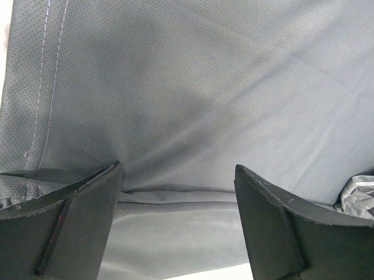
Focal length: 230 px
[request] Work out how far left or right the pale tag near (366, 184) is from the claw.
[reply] About 26.1 cm right, I think.
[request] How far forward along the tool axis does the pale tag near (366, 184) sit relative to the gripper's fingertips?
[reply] That'd be 8.0 cm.
